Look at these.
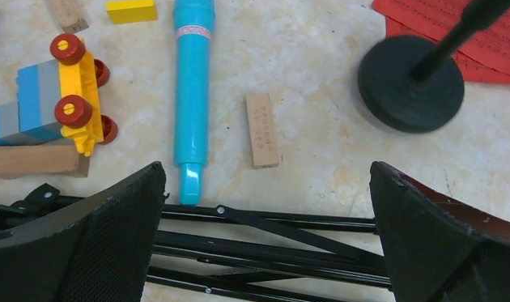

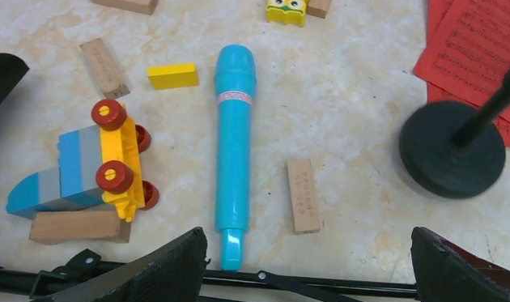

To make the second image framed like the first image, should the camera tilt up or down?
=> Down.
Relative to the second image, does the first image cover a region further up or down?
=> Down.
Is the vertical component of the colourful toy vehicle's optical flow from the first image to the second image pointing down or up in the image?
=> Down.
